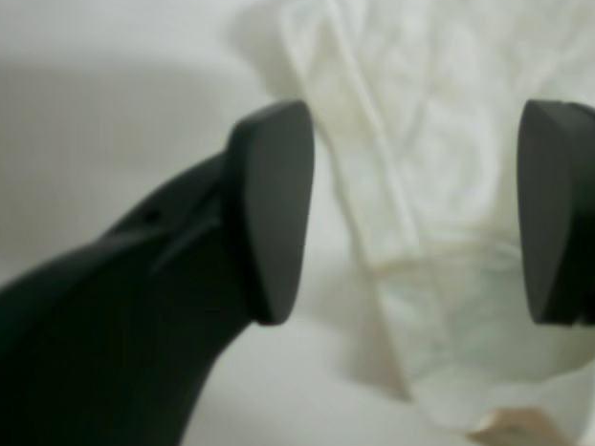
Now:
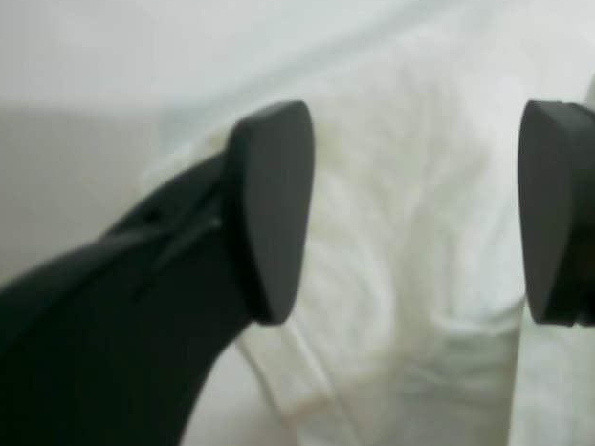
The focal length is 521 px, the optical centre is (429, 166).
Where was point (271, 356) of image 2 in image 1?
[367, 208]
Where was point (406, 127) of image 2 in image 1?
out of view
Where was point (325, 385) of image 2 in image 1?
[415, 246]
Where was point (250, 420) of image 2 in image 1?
[334, 270]
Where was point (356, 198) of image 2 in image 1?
[486, 62]
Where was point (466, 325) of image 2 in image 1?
hidden
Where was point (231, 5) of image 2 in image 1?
out of view
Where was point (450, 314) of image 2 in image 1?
hidden
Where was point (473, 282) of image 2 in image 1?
hidden
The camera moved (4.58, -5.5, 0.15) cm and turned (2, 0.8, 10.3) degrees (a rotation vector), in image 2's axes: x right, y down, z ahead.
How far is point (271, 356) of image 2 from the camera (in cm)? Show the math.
In image 1: (367, 208)
Lens distortion: small
Without the rotation = (367, 208) rotated by (-2, -0.8, -10.3) degrees = (370, 237)
Parallax in y = 237 - 356 = -119 px
Pixels from centre = 237 - 166 = 71 px
Depth = (focal length * move down - pixels from centre * move ahead) / parallax = (521 * (-5.5) - 71 * 0.15) / (-119) = (-2865.5 - 10.65) / (-119) = -2876.15 / (-119) = 24.2 cm
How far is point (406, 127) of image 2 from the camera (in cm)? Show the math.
In image 1: out of view, so can't triangulate
Estimated depth ~ 22.1 cm
